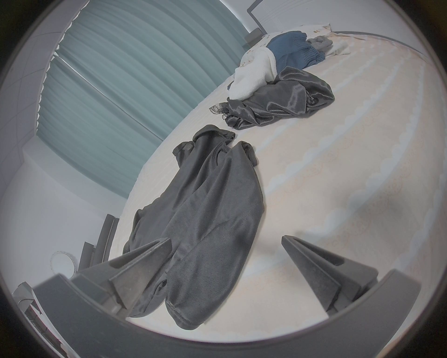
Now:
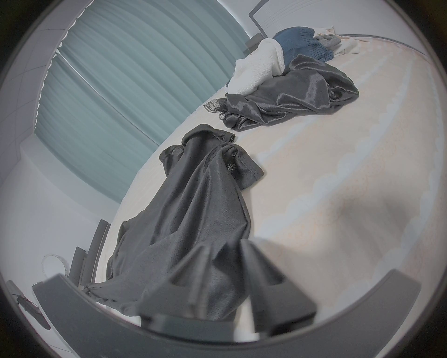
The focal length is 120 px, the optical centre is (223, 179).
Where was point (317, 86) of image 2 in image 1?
[298, 95]
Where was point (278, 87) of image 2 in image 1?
[268, 96]
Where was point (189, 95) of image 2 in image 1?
[190, 91]
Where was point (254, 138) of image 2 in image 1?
[250, 135]
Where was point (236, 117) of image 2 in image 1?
[236, 118]
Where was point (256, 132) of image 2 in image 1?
[251, 131]
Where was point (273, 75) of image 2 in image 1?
[267, 82]
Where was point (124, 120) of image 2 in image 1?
[127, 117]
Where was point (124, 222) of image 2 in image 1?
[138, 210]
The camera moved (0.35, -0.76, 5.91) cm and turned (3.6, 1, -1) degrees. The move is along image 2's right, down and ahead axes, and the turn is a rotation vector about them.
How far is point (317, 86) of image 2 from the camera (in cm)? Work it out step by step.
Same point in image 1: (298, 95)
Lens distortion: too large to triangulate
Depth ≈ 9.9 cm
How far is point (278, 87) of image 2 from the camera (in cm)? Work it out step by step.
Same point in image 1: (268, 96)
Lens distortion: too large to triangulate
Depth ≈ 13.5 cm
